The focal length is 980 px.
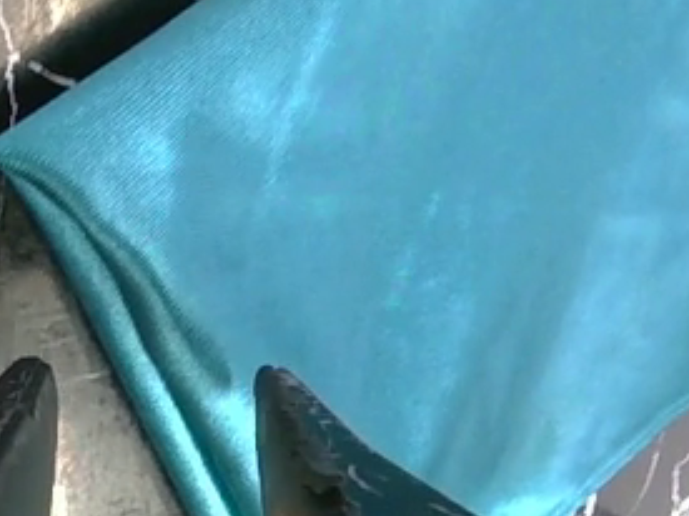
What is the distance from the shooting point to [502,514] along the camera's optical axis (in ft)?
0.988

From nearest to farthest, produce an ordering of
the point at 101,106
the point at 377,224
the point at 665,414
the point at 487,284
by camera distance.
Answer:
the point at 101,106 → the point at 377,224 → the point at 487,284 → the point at 665,414

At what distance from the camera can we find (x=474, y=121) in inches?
7.96

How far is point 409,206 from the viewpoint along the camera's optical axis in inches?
7.82

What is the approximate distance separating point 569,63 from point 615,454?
0.168 meters

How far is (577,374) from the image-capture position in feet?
0.971

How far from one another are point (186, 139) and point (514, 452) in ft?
0.575

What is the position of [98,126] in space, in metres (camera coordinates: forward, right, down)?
(0.134, -0.035, -0.019)

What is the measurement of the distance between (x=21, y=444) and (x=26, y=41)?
0.184 ft

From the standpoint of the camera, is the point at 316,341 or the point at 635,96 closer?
the point at 316,341

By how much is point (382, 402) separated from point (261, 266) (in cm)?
6.3

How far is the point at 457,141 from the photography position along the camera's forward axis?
0.201 meters

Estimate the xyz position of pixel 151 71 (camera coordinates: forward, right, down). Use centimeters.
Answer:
(13.7, -2.8, -2.7)

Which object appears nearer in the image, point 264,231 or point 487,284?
point 264,231

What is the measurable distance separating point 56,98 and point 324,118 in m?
0.051

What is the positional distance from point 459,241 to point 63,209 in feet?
0.342

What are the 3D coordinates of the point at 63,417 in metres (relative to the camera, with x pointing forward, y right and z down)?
(0.164, -0.048, 0.028)

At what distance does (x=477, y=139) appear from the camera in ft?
0.675

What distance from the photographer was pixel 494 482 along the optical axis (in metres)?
0.287

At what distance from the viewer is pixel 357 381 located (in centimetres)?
21.2

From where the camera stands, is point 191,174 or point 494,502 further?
point 494,502

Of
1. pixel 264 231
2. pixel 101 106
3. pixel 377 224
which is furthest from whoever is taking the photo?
pixel 377 224

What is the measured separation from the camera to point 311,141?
168mm
